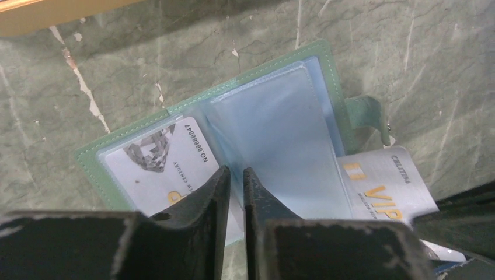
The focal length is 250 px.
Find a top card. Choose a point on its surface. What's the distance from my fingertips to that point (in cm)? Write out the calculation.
Where the fingertips would meet: pixel (236, 171), depth ≈ 14.9 cm
Top card: pixel (160, 165), depth ≈ 15.0 cm
Ahead = object depth − fingertip depth = 15.0 − 14.9 = 0.1 cm
Right of the fingertips ≈ -4.5 cm
Down from the fingertips ≈ -0.3 cm
Distance = √(ahead² + right² + down²) = √(0.1² + (-4.5)² + (-0.3)²) = 4.5 cm
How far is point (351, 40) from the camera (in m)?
0.154
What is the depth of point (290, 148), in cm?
15.8
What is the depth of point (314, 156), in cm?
16.2
